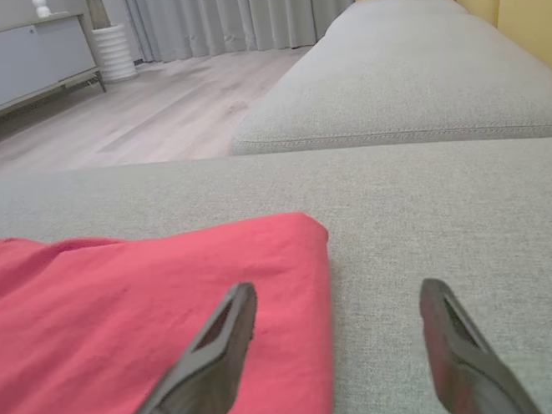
Q: In this picture, how far from the camera is the spot at 51,342?
A: Around 19 centimetres
Q: The spot at 539,262 farther than the spot at 203,392 by?
A: Around 13 centimetres
Q: How far away does the spot at 155,350 sit from the point where this was shot?
A: Around 18 centimetres
Q: How far away from the viewer does the spot at 62,67 sit?
A: Around 277 centimetres
